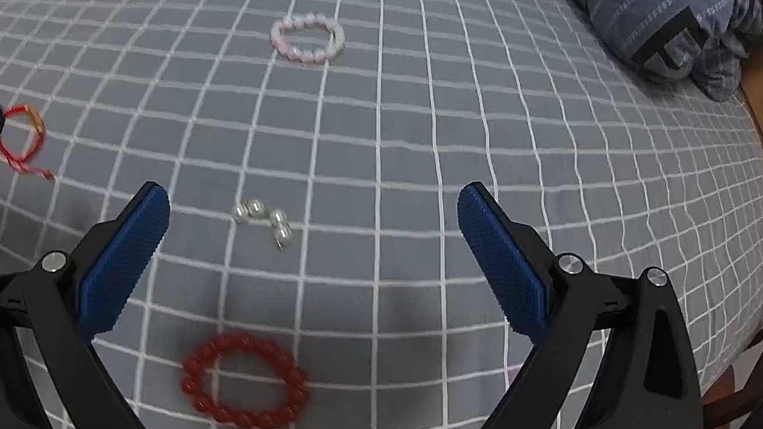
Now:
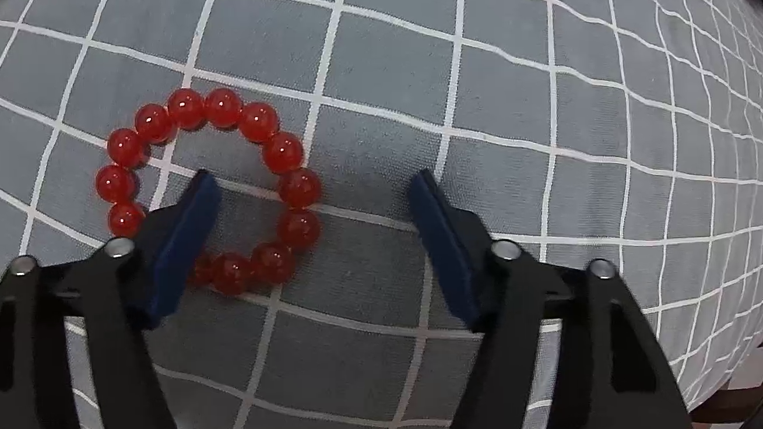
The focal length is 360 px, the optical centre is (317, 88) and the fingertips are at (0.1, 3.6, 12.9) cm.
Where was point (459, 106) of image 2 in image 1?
[381, 321]
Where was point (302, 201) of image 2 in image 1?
[298, 383]
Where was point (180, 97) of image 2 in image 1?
[218, 339]
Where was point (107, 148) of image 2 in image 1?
[182, 368]
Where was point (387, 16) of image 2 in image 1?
[333, 280]
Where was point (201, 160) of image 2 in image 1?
[237, 368]
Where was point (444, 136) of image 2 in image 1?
[374, 338]
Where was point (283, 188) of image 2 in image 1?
[286, 378]
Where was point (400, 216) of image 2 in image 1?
[362, 383]
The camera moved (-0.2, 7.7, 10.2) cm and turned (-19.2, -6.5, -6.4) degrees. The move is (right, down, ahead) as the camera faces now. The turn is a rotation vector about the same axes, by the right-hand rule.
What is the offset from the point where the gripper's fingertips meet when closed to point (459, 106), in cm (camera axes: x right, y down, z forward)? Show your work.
Same point in image 1: (381, 321)
Lens distortion: too large to triangulate
Estimated depth ~ 12.4 cm
Right of the camera ~ 5.2 cm
Down from the camera ~ 0.7 cm
Offset = (right, down, depth) - fingertips = (5.2, 0.7, 12.4) - (0.1, 3.6, 12.9) = (5.1, -2.9, -0.5) cm
Is that point where the fingertips would close? no
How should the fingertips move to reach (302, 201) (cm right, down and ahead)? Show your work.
Same point in image 1: (298, 383)
Lens distortion: too large to triangulate
Estimated depth ~ 10.8 cm
Right of the camera = (x - centre x) * depth / focal length = (302 - 317) * 10.8 / 360 = -0.5 cm
Down from the camera = (y - centre y) * depth / focal length = (201 - 88) * 10.8 / 360 = 3.4 cm
Offset = (right, down, depth) - fingertips = (-0.5, 3.4, 10.8) - (0.1, 3.6, 12.9) = (-0.6, -0.2, -2.1) cm
Is that point where the fingertips would close? yes
